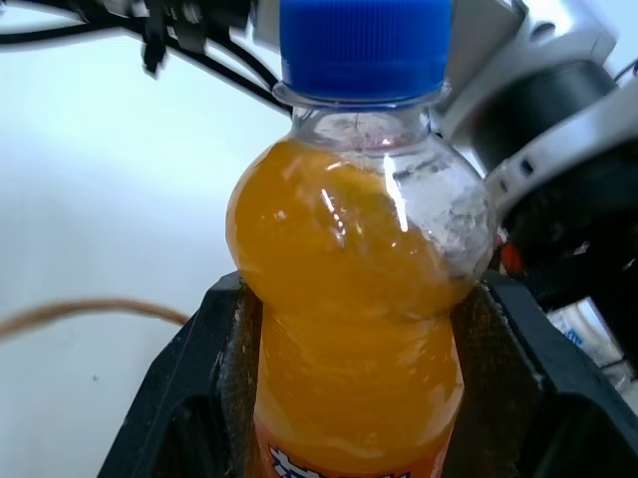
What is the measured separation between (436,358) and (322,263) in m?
0.035

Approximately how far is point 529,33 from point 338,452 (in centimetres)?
13.3

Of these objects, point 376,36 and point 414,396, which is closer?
point 376,36

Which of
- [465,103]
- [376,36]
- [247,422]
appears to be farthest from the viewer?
[465,103]

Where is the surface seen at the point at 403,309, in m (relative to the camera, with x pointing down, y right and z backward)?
(0.013, 0.016, -0.072)

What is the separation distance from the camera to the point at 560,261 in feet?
0.385

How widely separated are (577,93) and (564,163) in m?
0.031

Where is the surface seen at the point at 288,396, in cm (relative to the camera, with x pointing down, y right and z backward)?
(3.5, -0.6, -8.7)

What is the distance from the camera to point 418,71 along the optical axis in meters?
0.060

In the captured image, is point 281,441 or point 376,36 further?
point 281,441

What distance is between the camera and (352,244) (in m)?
0.067

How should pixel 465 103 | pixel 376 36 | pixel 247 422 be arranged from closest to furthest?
pixel 376 36 → pixel 247 422 → pixel 465 103

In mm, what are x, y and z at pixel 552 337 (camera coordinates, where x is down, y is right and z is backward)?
(16, 40, -65)

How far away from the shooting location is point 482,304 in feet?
0.252

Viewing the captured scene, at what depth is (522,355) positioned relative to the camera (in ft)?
0.206

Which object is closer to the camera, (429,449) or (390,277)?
(390,277)

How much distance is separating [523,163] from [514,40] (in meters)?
0.041

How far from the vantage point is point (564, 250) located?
11.9 centimetres

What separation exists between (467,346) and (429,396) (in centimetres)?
1.4

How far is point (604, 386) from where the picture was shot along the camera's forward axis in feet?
0.193

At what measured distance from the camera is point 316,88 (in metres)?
0.063

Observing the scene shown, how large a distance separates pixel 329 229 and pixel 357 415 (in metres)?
0.044

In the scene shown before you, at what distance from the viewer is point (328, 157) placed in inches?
2.68
